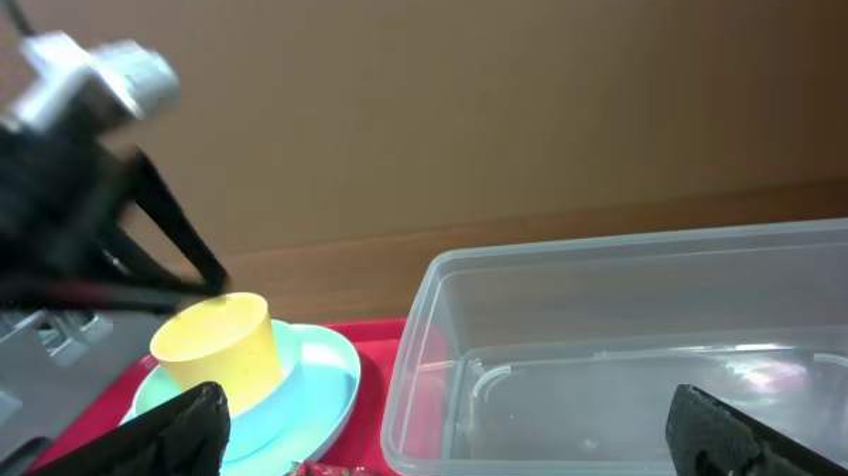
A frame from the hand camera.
[request] tool tip to the yellow cup @ <212, 343>, distance please
[mm]
[reply] Roughly 266 millimetres
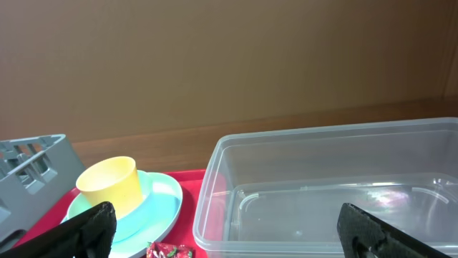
[request] tool tip to the yellow cup @ <107, 183>, distance please
[mm]
[reply] Roughly 274 millimetres
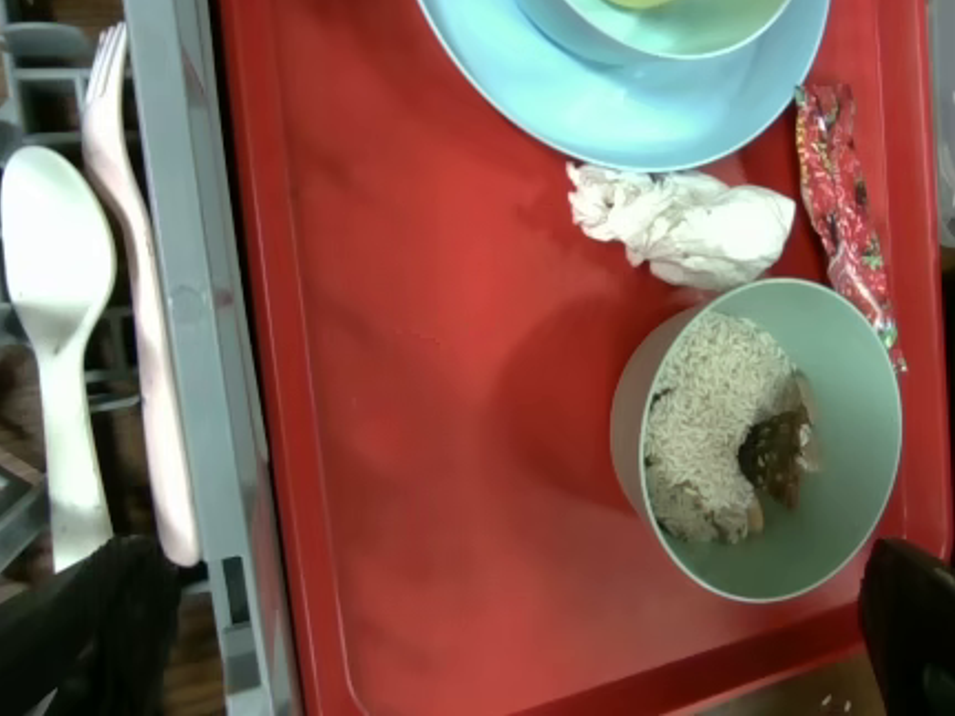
[request] tool tip to the white plastic fork @ <102, 116>, distance please
[mm]
[reply] Roughly 174 millimetres
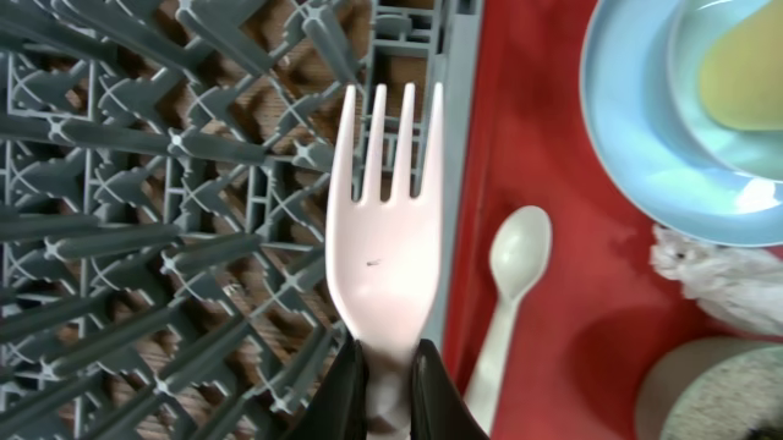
[request] tool tip to the white plastic spoon @ <523, 238>, distance please
[mm]
[reply] Roughly 159 millimetres
